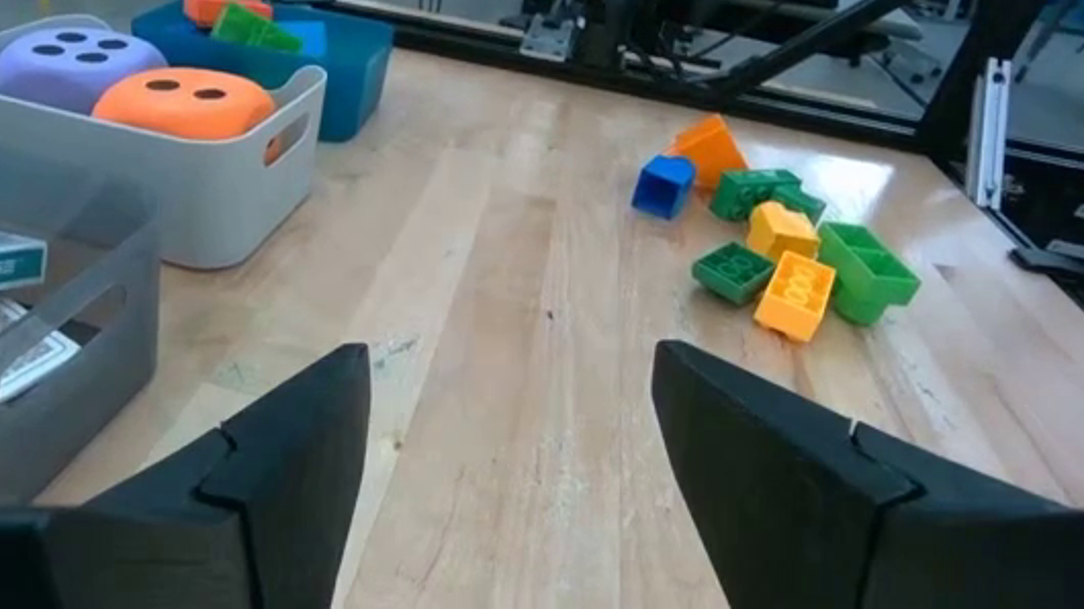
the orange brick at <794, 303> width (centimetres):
3.3
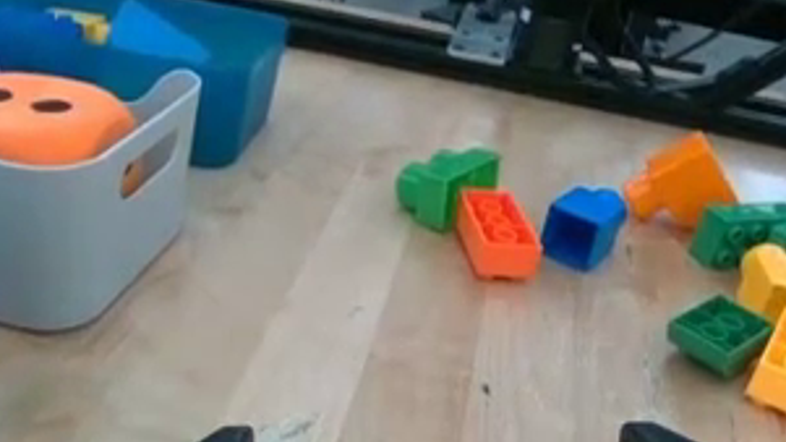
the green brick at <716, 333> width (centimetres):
4.0
